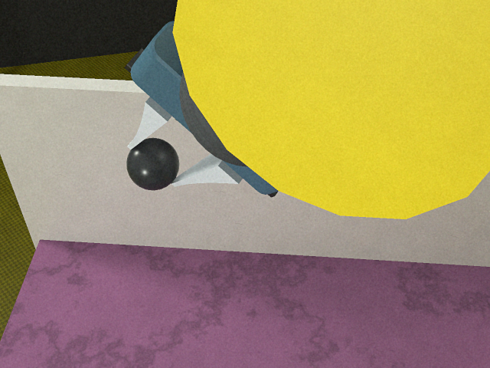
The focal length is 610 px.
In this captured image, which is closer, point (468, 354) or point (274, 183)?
point (274, 183)

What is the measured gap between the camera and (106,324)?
0.74 m

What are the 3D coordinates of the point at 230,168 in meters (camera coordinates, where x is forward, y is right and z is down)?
(0.365, -0.009, -0.009)

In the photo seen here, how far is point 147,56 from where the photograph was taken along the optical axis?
0.31 meters

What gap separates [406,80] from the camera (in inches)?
6.39

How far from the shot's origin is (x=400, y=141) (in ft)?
0.58

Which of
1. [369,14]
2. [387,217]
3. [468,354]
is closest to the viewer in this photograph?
[369,14]

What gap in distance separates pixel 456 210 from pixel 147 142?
0.44 m

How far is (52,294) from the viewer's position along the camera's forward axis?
0.77m

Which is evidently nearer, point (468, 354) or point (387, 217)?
point (387, 217)

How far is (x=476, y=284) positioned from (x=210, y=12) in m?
0.70

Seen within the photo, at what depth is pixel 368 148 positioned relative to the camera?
0.18m

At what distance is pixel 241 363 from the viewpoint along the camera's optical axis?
2.308 feet

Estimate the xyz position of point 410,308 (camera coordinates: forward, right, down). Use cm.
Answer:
(75.8, 20.7, 15.5)

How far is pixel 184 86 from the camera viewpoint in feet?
0.97

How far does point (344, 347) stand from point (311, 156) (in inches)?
22.34

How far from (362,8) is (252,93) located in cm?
4.9

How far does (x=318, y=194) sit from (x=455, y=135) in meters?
0.06

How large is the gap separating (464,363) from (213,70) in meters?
0.63

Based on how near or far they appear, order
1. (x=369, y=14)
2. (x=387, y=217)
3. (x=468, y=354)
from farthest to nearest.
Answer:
1. (x=468, y=354)
2. (x=387, y=217)
3. (x=369, y=14)

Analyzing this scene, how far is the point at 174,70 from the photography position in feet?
1.01

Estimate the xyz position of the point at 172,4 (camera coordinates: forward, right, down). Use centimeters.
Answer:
(238.5, -28.4, -70.3)

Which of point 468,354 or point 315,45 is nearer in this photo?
point 315,45
